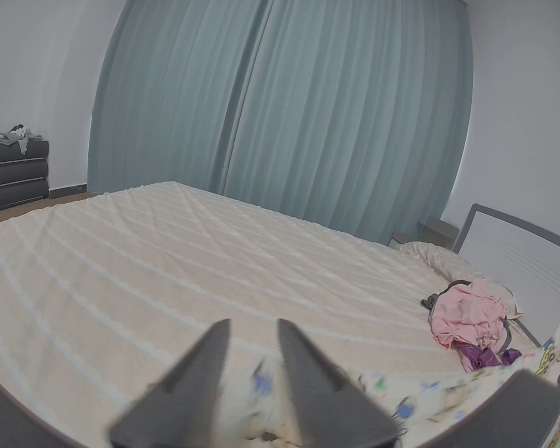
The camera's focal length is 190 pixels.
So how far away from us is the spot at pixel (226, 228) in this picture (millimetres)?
around 655 millimetres
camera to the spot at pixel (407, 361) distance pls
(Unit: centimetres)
around 30.4 centimetres
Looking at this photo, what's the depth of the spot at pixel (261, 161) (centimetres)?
around 128.8 centimetres
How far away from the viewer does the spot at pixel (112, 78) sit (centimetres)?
around 109.5 centimetres
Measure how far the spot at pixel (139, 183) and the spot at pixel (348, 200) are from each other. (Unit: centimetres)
around 167.0 centimetres
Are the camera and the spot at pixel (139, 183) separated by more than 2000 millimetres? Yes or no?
no
